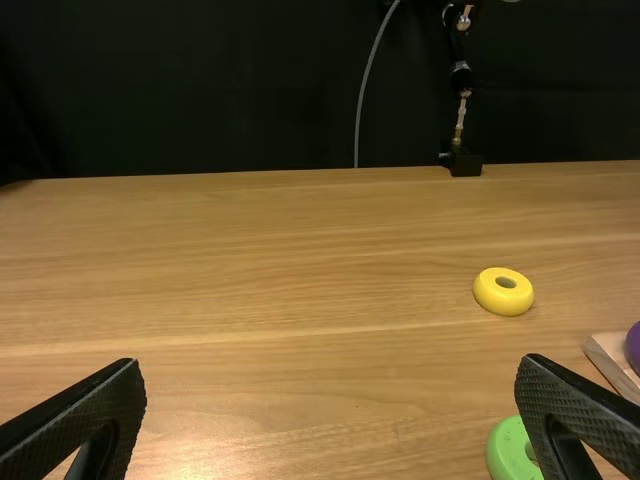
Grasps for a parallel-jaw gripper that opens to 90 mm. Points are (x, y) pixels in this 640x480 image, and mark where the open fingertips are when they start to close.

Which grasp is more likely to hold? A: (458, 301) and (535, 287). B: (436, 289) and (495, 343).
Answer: A

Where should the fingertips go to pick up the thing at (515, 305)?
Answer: [[460, 284], [544, 310]]

